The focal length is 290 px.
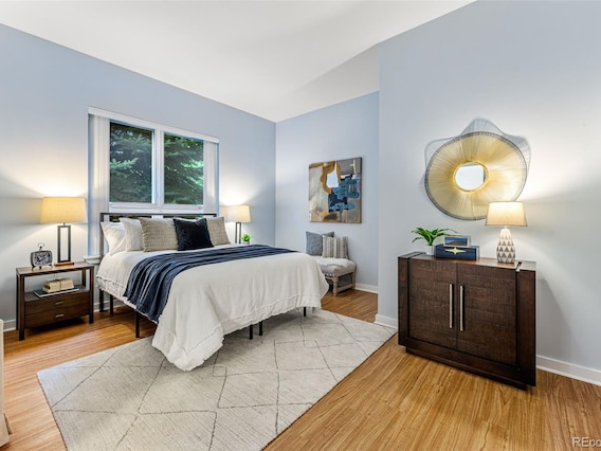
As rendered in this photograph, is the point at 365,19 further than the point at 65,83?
No

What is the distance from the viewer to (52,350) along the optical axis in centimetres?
256

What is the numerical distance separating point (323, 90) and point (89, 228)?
3666 millimetres

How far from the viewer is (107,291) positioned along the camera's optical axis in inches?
130

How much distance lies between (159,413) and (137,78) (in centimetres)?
400

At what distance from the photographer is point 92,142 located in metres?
3.59

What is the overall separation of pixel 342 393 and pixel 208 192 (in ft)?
12.6

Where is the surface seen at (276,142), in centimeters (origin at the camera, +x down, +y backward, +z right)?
(-168, -590, -48)

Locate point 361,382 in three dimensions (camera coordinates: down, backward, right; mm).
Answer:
(1132, -2100, 440)

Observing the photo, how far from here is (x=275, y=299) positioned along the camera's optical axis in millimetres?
2799

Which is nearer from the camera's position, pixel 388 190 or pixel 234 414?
pixel 234 414

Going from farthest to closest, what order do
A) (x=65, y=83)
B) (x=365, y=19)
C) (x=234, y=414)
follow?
(x=65, y=83), (x=365, y=19), (x=234, y=414)

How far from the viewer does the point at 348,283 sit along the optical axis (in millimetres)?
4654

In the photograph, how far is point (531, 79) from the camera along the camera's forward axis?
7.61ft

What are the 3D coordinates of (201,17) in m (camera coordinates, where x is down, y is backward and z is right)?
(-2.00, -2.81, -0.95)

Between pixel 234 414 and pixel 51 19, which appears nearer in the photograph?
pixel 234 414

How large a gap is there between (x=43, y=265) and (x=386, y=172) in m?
3.74

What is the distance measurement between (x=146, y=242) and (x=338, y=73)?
3.20m

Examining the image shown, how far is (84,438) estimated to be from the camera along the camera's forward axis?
1.56m

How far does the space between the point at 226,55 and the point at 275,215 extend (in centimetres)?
308

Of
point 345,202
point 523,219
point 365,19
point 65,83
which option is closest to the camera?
point 523,219

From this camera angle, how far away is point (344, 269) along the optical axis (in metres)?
4.37

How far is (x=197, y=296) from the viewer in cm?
220
